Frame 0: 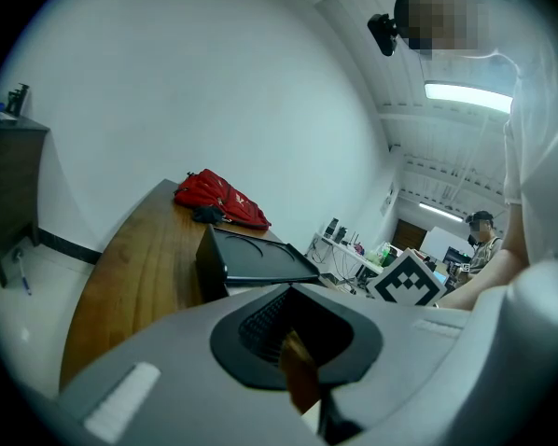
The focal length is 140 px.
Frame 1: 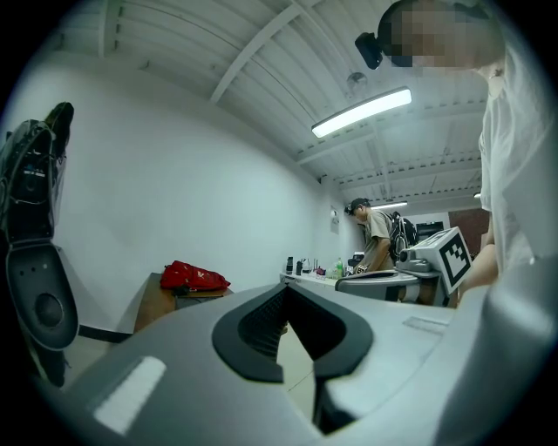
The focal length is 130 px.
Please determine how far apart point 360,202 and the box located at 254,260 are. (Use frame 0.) Around 2.3 m, point to point.
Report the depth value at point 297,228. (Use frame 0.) Roughly 1.5 m from the viewpoint.
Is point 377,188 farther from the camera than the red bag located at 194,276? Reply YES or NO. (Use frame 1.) YES
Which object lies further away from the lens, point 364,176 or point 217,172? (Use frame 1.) Point 364,176 lies farther out.
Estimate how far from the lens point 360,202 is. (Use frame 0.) It's roughly 2.1 m from the lens.
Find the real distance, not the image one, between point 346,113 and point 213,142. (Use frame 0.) It comes to 1.4 m.
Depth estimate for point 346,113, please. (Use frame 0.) That's 1.2 m.
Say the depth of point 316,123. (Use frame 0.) That's 1.0 m.
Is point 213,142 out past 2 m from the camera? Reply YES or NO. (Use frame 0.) NO
